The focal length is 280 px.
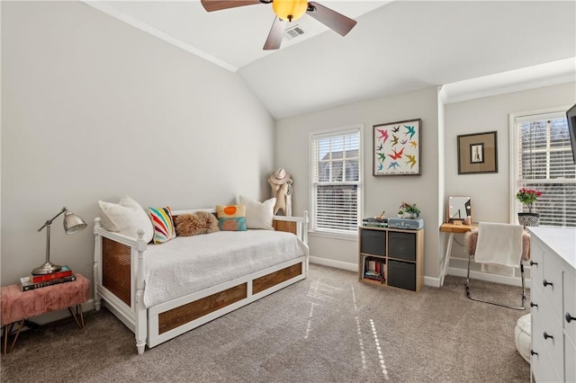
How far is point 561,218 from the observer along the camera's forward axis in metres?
3.08

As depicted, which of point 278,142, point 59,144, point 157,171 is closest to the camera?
point 59,144

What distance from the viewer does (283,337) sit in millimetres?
2141

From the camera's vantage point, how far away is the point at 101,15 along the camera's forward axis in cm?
268

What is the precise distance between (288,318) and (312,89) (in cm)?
294

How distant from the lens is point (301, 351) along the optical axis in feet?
6.45

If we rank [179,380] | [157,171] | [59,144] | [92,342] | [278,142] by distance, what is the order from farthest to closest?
[278,142], [157,171], [59,144], [92,342], [179,380]

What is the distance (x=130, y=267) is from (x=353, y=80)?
318cm

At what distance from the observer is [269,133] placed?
4617 millimetres

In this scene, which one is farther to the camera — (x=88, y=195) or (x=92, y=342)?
(x=88, y=195)

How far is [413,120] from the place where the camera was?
3375mm

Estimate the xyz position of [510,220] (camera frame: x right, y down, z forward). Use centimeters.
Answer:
(268, 35, 332)

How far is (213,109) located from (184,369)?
3014 mm

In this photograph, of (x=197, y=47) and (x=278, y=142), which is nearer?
(x=197, y=47)

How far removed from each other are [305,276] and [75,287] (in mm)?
2342

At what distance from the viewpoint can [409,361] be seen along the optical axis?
6.03 feet

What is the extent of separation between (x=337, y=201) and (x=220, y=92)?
2.27 m

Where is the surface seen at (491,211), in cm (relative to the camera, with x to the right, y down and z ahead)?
(255, 25, 346)

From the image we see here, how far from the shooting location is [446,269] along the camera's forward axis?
12.0ft

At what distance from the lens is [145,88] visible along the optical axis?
9.96 ft

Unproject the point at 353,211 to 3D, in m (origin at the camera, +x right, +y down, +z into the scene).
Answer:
(0.93, 0.29, 3.95)

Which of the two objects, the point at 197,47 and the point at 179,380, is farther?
the point at 197,47

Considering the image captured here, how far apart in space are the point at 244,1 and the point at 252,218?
2479mm
